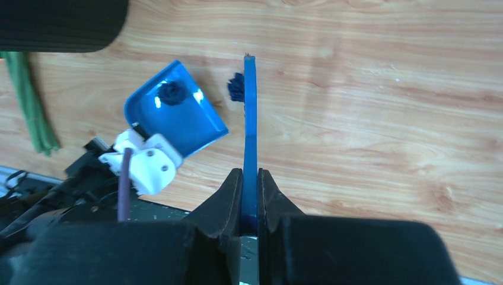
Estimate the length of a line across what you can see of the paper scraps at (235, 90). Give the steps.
True span: about 4.3 cm
Edges: (235, 72), (235, 101)
Span in pixels = 101 - 72 = 29 px
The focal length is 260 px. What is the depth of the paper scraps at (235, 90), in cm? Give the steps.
Distance = focal length * true span / span in pixels = 260 * 4.3 / 29 = 38.6 cm
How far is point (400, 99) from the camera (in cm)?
34.1
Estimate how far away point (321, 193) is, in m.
0.399
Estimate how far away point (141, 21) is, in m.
0.405
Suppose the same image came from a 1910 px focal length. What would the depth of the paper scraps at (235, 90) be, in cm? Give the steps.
Distance = focal length * true span / span in pixels = 1910 * 4.3 / 29 = 283.2 cm
